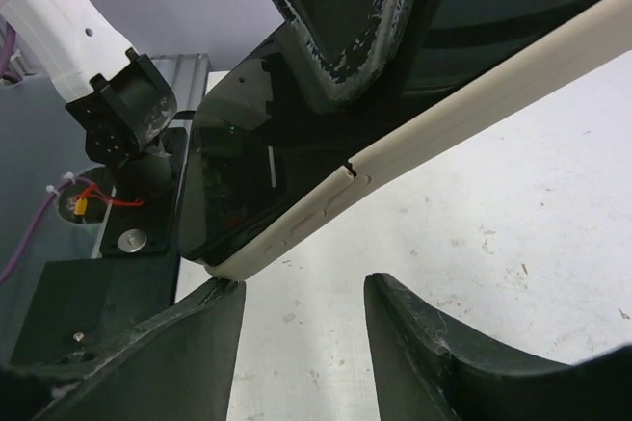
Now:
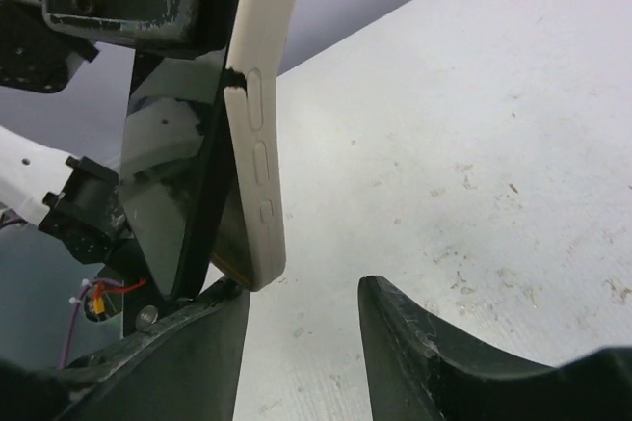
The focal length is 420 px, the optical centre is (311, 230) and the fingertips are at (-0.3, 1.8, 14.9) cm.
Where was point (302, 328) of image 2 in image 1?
[293, 315]
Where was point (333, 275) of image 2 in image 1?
[339, 278]
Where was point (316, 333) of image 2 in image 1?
[307, 325]
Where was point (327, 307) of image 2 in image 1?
[324, 304]
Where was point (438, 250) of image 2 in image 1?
[444, 295]
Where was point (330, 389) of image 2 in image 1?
[307, 383]
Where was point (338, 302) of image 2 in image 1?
[337, 304]
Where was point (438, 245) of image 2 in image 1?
[445, 290]
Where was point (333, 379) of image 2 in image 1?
[312, 375]
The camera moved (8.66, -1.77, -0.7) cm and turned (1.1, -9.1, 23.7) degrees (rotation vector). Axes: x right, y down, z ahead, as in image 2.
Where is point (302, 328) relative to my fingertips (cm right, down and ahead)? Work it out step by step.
In image 1: (293, 315)
Lens distortion: small
Corrected for the turn = (293, 315) rotated by (-1.1, 9.1, -23.7) degrees = (396, 311)
Shift in x = 396 - 302 = 94 px
Pixels from centre = 396 - 311 = 85 px
Depth = (focal length · move right - pixels from centre · move ahead) / shift = (420 · 8.66 - 85 · (-0.7)) / 94 = (3637.2 - (-59.5)) / 94 = 3696.7 / 94 = 39.3 cm
Right of the camera = (x - centre x) · depth / focal length = (302 - 311) · 39.3 / 420 = -0.8 cm
Down from the camera = (y - centre y) · depth / focal length = (328 - 230) · 39.3 / 420 = 9.2 cm
Offset = (right, down, depth) - fingertips = (-0.8, 9.2, 39.3) - (-0.3, 1.8, 14.9) = (-0.5, 7.4, 24.4) cm
Between the fingers? no
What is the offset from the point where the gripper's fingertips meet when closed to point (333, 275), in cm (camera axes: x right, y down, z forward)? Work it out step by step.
In image 1: (339, 278)
Lens distortion: small
Corrected for the turn = (339, 278) rotated by (-1.1, 9.1, -23.7) degrees = (425, 258)
Shift in x = 425 - 333 = 92 px
Pixels from centre = 425 - 311 = 114 px
Depth = (focal length · move right - pixels from centre · move ahead) / shift = (420 · 8.66 - 114 · (-0.7)) / 92 = (3637.2 - (-79.8)) / 92 = 3717 / 92 = 40.4 cm
Right of the camera = (x - centre x) · depth / focal length = (333 - 311) · 40.4 / 420 = 2.1 cm
Down from the camera = (y - centre y) · depth / focal length = (275 - 230) · 40.4 / 420 = 4.3 cm
Offset = (right, down, depth) - fingertips = (2.1, 4.3, 40.4) - (-0.3, 1.8, 14.9) = (2.4, 2.5, 25.5) cm
Between the fingers? no
